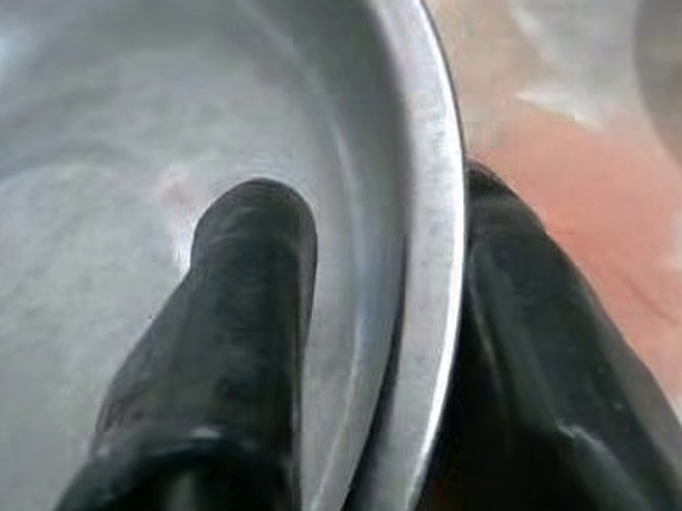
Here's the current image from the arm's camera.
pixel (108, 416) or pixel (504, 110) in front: pixel (108, 416)
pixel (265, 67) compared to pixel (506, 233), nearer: pixel (506, 233)
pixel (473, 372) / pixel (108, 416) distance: 3 cm
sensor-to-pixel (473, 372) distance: 6 cm
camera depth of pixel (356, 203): 11 cm
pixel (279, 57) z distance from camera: 13 cm
